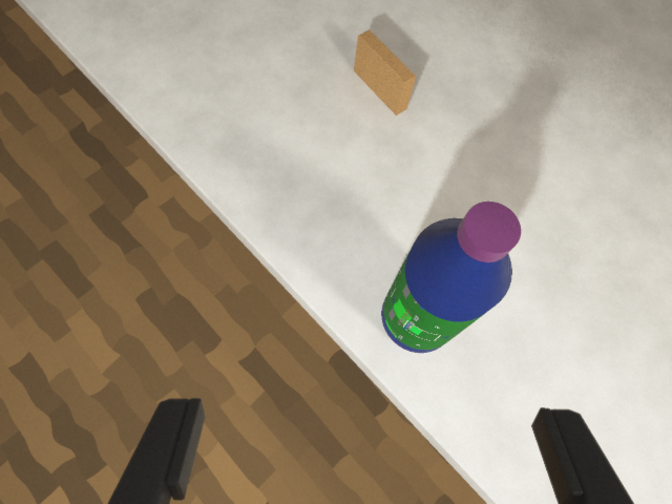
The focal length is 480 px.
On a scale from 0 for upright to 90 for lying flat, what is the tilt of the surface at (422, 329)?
0 degrees
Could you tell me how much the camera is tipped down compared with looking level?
67 degrees
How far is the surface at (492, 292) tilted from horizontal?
62 degrees
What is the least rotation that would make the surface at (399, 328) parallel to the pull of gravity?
0 degrees
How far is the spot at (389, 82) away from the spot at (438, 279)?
26.7 cm
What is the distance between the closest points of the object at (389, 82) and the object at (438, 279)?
18.1 cm
